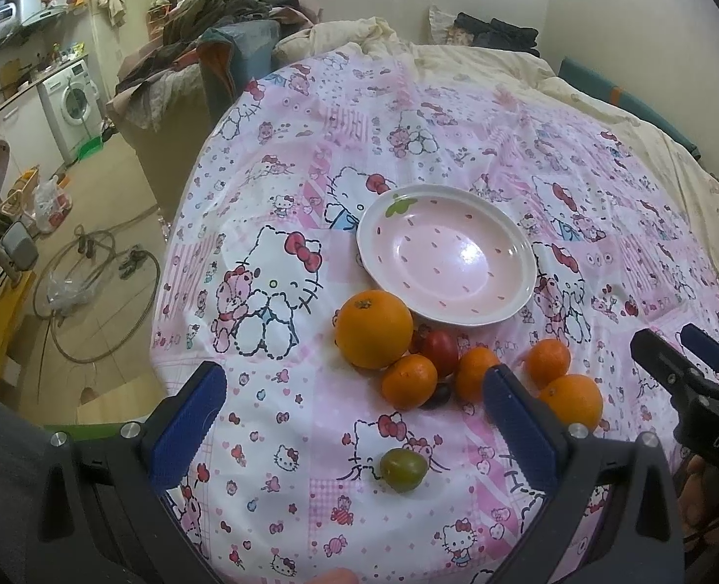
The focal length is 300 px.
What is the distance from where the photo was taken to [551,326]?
0.880 ft

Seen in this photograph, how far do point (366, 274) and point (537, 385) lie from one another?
7.67 inches

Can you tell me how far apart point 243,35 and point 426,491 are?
2.072 feet

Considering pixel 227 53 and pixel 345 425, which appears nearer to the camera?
pixel 345 425

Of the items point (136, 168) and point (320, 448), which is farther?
point (136, 168)

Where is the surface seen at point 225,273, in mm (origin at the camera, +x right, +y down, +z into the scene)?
(-126, -17, 267)

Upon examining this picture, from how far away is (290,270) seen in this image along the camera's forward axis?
0.897 ft

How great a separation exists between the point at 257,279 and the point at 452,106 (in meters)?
0.591

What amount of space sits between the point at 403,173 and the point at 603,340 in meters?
0.340

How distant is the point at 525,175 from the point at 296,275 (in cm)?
40.8

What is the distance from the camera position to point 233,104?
0.394 m

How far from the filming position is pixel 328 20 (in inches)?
37.55

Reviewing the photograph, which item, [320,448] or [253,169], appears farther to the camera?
[253,169]

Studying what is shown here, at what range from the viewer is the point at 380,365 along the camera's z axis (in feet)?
0.733

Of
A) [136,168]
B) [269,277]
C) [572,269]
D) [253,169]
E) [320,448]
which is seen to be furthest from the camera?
[136,168]

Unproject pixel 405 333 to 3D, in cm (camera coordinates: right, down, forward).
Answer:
(3.5, 3.1, 22.5)

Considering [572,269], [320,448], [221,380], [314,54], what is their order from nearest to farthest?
[221,380], [320,448], [572,269], [314,54]

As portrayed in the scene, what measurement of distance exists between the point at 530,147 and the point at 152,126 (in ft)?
2.794

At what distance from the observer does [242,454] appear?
0.580 ft

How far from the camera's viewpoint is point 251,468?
0.172 m

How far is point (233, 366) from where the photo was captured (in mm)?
214

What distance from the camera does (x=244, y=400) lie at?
0.198 meters

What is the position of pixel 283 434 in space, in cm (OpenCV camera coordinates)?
(-5.2, 10.0, 19.1)
